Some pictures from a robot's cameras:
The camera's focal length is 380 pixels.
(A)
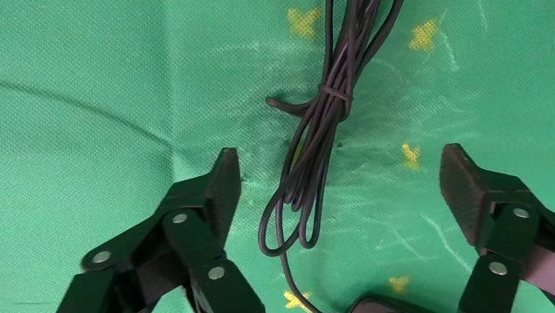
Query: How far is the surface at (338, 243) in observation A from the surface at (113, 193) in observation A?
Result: ~12.5 cm.
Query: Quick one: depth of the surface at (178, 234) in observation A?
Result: ~10.4 cm.
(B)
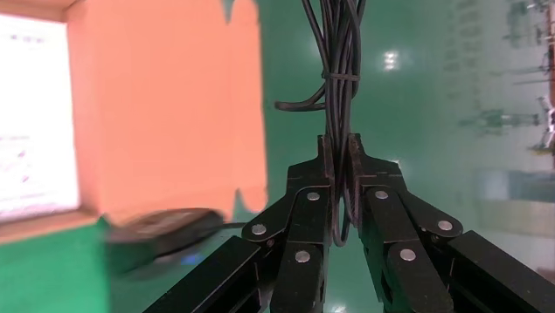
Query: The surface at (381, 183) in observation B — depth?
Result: ~12.3 cm.
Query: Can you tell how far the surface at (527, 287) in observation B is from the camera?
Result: ~7.6 cm.
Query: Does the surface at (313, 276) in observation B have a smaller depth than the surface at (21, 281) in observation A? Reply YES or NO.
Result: YES.
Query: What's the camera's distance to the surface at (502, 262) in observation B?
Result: ~8.3 cm.
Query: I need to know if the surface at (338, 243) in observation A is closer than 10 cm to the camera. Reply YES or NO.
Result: NO.
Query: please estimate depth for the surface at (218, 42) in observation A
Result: ~18.1 cm.
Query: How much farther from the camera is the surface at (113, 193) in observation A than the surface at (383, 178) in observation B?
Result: 7.8 cm.
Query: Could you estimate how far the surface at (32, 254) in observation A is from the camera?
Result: ~21.4 cm.
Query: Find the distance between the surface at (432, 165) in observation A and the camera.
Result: ~20.8 cm.
